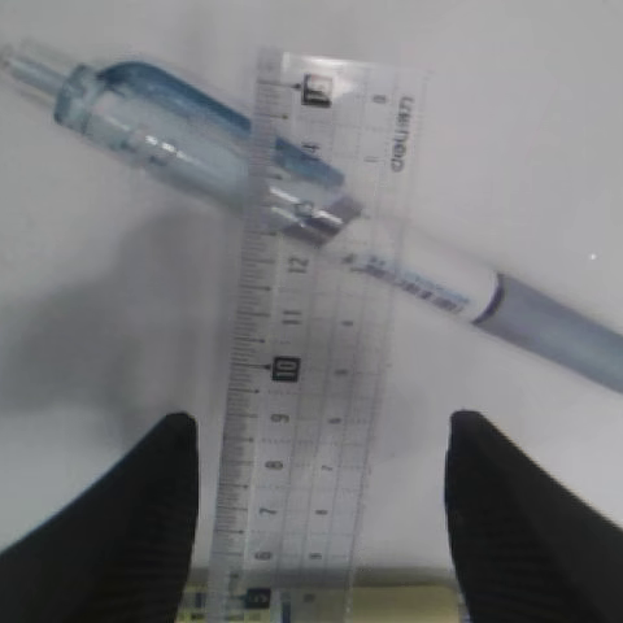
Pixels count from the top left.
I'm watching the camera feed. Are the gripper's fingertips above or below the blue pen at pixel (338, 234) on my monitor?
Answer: The gripper's fingertips appear below the blue pen at pixel (338, 234) in the image.
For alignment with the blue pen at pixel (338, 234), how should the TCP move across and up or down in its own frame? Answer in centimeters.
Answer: It's 0.2 centimeters to the right and 4.0 centimeters up.
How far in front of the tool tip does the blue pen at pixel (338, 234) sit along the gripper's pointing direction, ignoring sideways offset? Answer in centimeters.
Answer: I'd say 1.3 centimeters.
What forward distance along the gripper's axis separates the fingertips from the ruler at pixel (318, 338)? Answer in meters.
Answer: Roughly 0.012 meters.
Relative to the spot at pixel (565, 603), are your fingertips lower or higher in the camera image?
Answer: In the camera image, the fingertips appear higher than the spot at pixel (565, 603).
